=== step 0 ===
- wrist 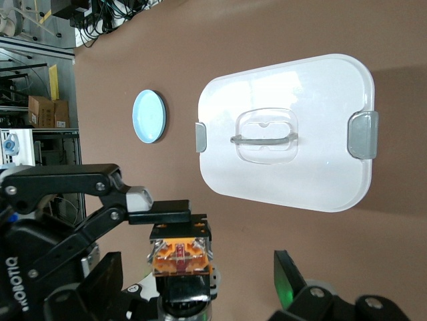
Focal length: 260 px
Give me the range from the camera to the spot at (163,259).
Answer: 144 mm
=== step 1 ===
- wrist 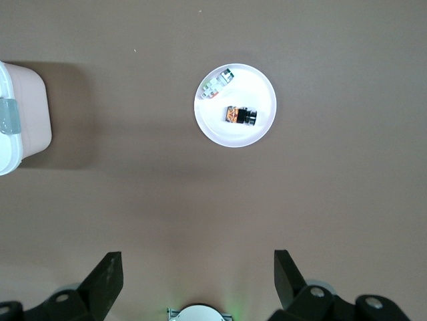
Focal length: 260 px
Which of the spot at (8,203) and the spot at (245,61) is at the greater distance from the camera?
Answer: the spot at (8,203)
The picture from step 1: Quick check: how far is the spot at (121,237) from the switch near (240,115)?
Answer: 452 mm
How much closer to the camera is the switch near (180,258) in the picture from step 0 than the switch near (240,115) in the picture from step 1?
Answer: 435 mm
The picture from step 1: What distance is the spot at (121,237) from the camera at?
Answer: 696 mm
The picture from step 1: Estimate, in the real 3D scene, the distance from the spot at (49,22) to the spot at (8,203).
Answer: 482 mm
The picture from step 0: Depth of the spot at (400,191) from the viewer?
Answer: 455 mm
